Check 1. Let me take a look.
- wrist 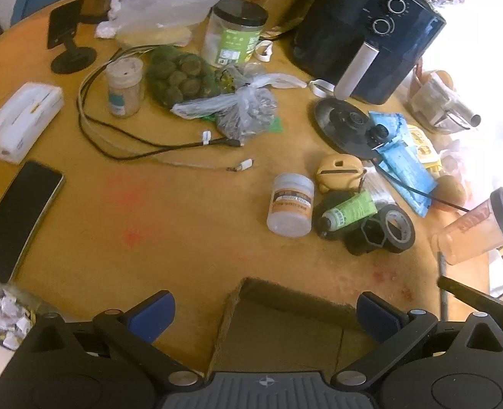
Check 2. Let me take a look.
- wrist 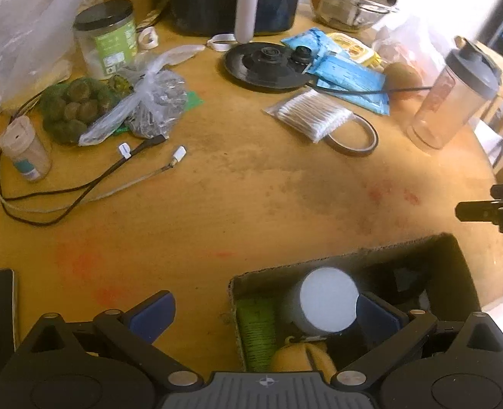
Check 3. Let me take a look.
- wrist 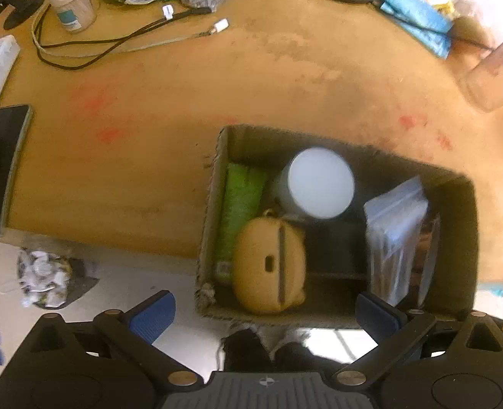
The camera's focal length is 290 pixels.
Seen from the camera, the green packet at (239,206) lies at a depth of 0.23 meters.
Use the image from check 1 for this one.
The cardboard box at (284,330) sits 0.28 meters from the camera.
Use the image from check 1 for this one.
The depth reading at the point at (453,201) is 0.42 meters.
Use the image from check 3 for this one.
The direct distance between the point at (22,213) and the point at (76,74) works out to 0.14 meters.
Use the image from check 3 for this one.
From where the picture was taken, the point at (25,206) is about 0.20 meters away.
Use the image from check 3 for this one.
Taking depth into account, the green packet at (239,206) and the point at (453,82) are 0.34 meters apart.
